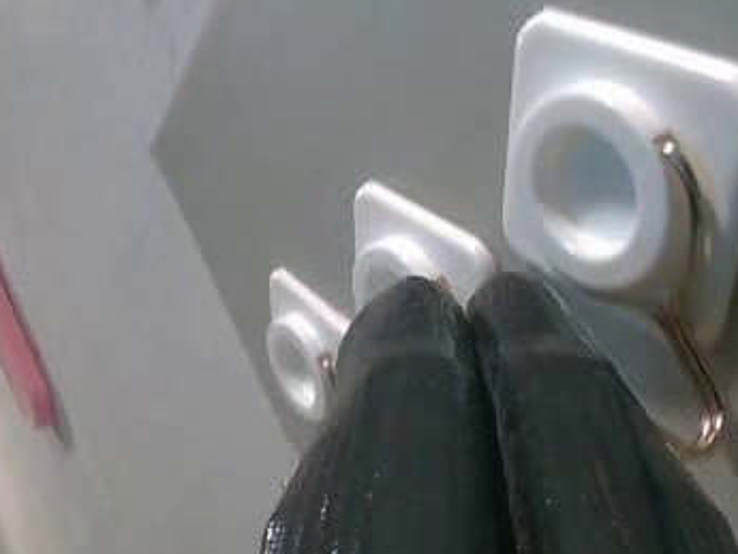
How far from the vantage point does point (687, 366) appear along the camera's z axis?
0.119 meters

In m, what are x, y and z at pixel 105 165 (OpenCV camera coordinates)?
(-0.097, -0.041, 0.323)

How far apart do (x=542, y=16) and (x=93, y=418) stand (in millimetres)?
474

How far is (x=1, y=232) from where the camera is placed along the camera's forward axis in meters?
0.564

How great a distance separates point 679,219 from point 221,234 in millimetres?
165

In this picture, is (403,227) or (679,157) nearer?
(679,157)

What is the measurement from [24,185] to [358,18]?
1.112ft

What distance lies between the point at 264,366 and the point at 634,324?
0.155 m

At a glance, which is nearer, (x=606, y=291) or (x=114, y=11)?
(x=606, y=291)

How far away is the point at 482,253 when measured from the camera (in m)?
0.147

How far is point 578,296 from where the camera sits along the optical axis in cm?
13.6

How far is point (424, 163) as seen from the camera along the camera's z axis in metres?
0.155

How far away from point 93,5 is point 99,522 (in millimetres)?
480

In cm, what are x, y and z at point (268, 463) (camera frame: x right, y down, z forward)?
(-3.4, 6.3, 29.4)

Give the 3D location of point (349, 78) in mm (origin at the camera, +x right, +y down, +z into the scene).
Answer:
(-4, -38, 166)

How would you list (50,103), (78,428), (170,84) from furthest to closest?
(78,428)
(50,103)
(170,84)

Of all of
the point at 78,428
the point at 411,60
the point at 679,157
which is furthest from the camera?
the point at 78,428

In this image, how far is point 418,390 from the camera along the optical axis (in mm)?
69

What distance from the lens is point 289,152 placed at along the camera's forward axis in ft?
0.646

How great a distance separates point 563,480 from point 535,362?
14mm

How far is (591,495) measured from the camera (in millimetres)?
61

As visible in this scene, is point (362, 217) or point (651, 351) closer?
point (651, 351)

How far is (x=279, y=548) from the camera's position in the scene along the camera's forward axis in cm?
6.1
